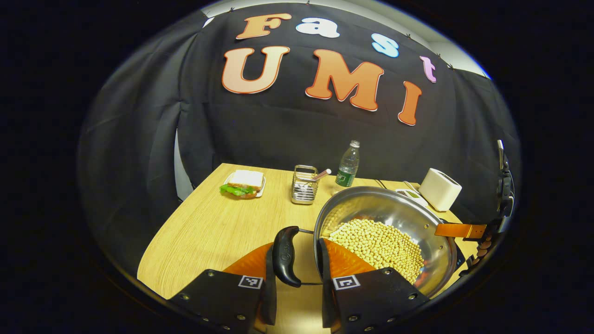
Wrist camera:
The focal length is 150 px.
Which of these two is further from the camera: the spot at <190, 195>, the spot at <220, 148>? -> The spot at <220, 148>.
Taking 4 centimeters as the threshold, is the spot at <368, 265> beyond it from the camera? Yes or no? -> Yes.
Is the spot at <287, 69> out past 20 centimeters from the camera? Yes or no? -> Yes.
what depth is the spot at <365, 234> at -> 22.6 centimeters.
does the camera sit more than 32 centimeters from the spot at <409, 178>
Yes or no? -> Yes.
Please report the distance between the lens and the spot at <284, 252>. -> 10.5 centimeters.
